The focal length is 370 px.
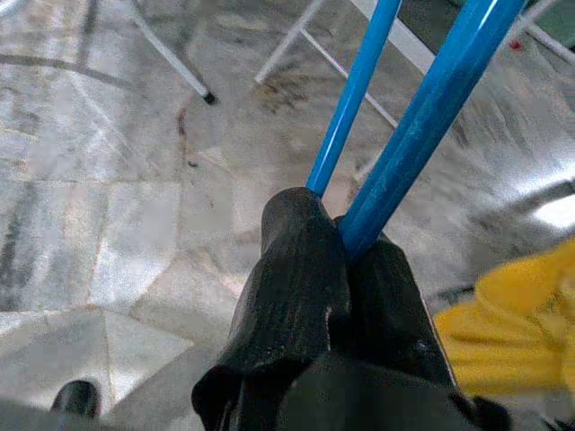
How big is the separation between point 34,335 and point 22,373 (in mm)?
62

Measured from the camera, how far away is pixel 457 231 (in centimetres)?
116.2

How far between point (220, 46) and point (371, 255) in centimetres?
108.1

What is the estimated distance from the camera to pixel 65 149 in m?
0.771

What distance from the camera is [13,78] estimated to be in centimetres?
78.6

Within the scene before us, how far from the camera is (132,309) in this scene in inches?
27.90

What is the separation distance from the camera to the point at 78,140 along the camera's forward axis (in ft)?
2.583

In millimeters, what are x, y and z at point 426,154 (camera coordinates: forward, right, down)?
(61, 24, -10)

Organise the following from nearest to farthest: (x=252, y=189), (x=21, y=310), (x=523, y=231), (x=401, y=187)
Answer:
1. (x=401, y=187)
2. (x=21, y=310)
3. (x=252, y=189)
4. (x=523, y=231)

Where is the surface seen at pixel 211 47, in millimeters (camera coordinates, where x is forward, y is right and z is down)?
(1005, -208, -459)

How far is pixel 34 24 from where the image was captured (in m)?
0.846

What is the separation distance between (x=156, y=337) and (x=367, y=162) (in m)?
0.743

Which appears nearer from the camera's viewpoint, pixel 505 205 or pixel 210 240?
pixel 210 240

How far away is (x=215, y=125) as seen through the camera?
0.925 m

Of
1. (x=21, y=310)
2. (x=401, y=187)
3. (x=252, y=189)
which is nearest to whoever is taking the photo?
(x=401, y=187)

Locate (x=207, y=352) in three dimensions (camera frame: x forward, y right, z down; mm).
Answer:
(736, -159, 290)

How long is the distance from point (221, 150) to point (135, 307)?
0.419m

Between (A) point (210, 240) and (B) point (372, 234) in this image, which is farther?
(A) point (210, 240)

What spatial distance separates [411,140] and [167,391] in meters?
0.757

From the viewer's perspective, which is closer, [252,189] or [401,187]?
[401,187]

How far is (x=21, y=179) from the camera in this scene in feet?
2.360

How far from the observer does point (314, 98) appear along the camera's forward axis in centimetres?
109.0

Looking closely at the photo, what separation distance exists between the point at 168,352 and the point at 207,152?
0.464 metres
